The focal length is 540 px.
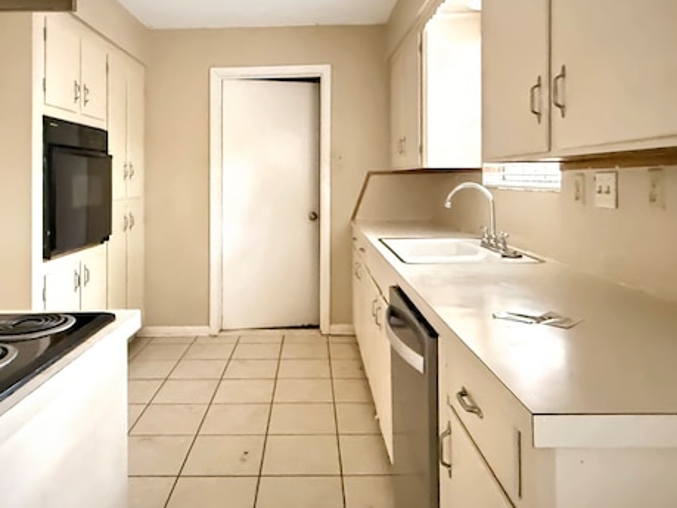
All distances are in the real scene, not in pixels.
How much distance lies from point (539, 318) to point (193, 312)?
3519 millimetres

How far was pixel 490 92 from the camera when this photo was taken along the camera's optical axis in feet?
6.15

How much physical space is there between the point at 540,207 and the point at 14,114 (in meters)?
2.44

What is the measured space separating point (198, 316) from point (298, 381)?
4.50ft

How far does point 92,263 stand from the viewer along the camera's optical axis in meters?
3.19

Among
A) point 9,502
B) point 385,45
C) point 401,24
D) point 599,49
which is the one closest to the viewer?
point 9,502

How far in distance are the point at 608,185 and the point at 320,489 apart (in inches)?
61.2

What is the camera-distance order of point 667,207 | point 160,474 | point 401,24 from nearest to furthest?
point 667,207 < point 160,474 < point 401,24

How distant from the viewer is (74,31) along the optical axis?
113 inches

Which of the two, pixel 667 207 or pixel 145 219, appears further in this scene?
pixel 145 219

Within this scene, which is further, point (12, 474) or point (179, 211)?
point (179, 211)

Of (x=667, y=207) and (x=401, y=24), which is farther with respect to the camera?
(x=401, y=24)

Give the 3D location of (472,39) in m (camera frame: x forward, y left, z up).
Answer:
(2.87, -0.72, 1.16)

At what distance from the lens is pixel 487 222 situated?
2.91 metres

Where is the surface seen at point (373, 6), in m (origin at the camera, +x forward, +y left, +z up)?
(3.73, -0.25, 1.76)

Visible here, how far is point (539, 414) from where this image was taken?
79 cm

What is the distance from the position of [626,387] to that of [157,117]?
4.03m

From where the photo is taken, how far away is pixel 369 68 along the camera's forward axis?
13.8ft

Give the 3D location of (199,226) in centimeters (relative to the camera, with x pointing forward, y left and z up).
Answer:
(431, 114, 23)

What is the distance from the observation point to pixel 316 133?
4402 millimetres

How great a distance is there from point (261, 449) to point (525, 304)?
158cm

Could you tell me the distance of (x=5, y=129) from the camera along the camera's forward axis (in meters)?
2.46

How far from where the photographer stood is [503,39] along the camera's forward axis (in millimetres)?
1732
